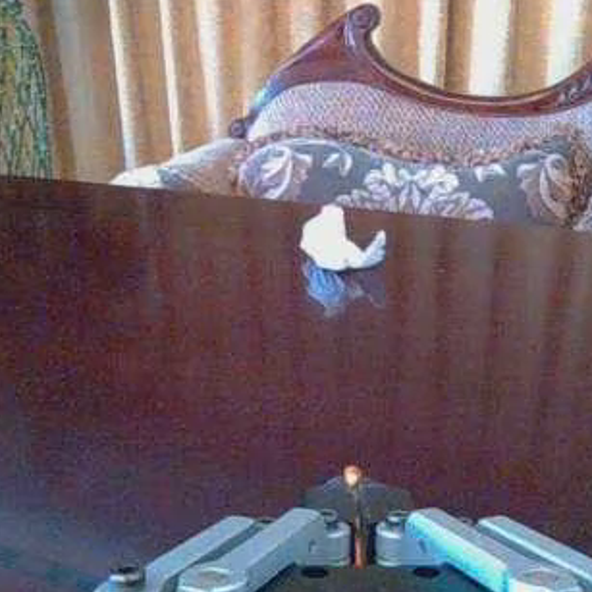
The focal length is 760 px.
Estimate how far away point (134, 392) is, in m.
0.324
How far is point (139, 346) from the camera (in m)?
0.361
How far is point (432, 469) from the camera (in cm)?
26.7
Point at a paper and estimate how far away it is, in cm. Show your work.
Location: (326, 243)
Endpoints: (304, 224), (378, 262)
Size in pixels = √((378 - 304)² + (262 - 224)²) = 83 px
Real size ≈ 5.0 cm
Distance = focal length · real size / size in pixels = 760 · 5.0 / 83 = 45.8 cm
